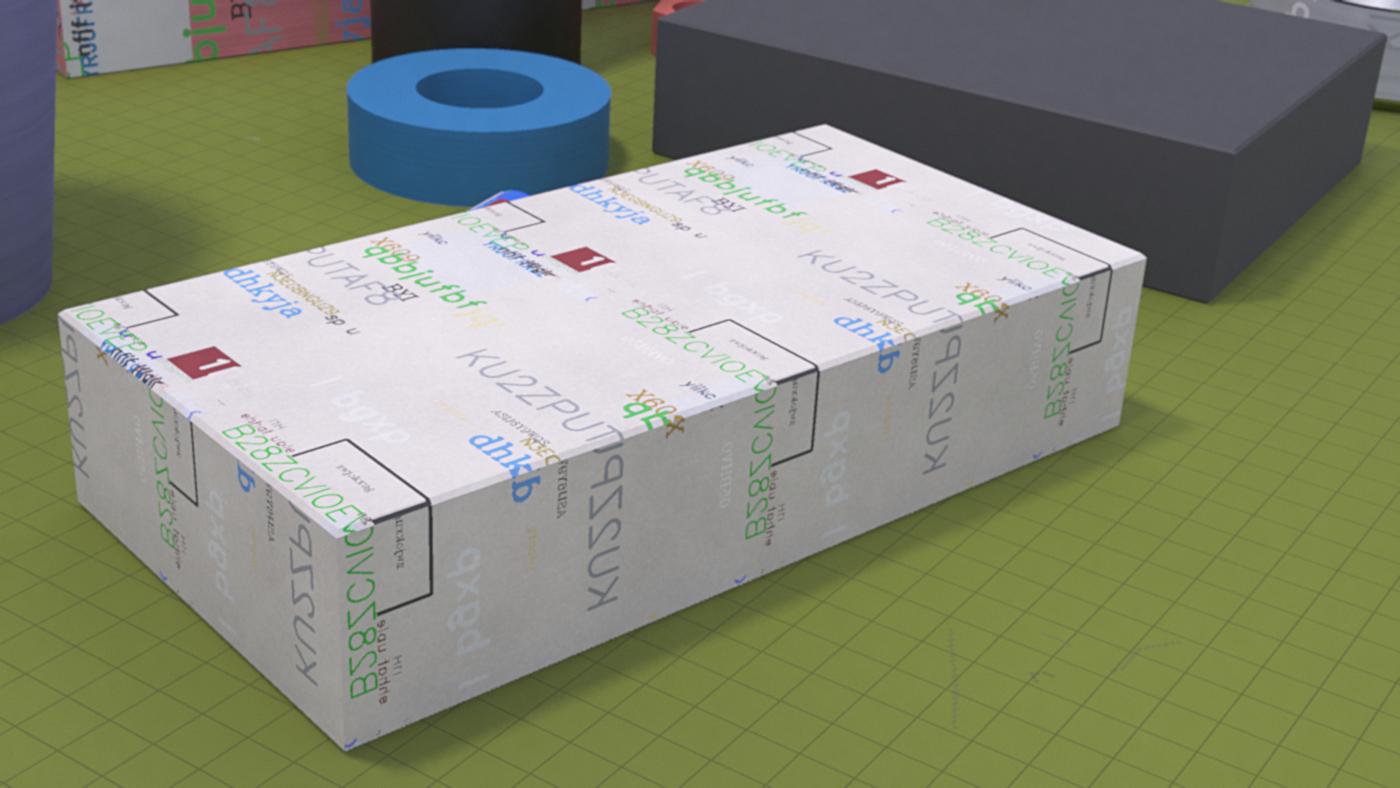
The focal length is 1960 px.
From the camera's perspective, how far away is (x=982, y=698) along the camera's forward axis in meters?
0.300

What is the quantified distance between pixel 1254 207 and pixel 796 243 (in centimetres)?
13.9

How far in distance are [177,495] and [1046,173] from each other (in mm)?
227

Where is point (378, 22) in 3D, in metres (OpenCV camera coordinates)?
(-0.089, -0.103, 0.546)

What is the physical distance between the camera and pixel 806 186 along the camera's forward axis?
38.9cm

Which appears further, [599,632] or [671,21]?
[671,21]

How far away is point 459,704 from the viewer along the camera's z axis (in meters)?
0.292

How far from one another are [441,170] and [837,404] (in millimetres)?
175

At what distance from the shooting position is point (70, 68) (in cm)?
53.8

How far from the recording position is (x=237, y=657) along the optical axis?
0.300 metres

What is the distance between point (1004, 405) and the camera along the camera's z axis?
35.5 centimetres

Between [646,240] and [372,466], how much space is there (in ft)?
0.316

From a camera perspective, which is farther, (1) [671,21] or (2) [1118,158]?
(1) [671,21]

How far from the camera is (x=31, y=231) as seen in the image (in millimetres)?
399

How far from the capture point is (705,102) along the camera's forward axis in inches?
19.44

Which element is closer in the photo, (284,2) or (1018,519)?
(1018,519)

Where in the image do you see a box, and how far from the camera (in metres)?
(1050, 107), 0.443 metres

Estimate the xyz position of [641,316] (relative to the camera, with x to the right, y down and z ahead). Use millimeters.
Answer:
(-10, -13, 330)
